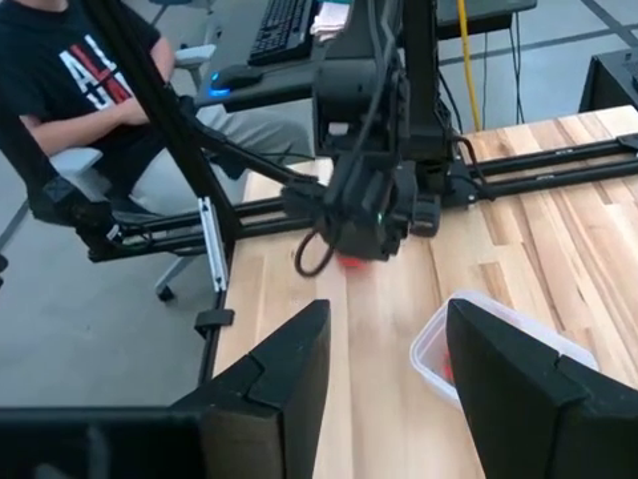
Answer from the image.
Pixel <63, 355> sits 1.83 m from the camera.
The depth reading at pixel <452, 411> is 0.50 m.
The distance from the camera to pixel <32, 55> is 1.26 m.
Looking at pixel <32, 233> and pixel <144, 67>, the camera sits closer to pixel <144, 67>.
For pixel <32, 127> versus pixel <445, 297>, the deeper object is pixel <32, 127>.
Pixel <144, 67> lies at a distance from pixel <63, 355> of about 1.67 m.
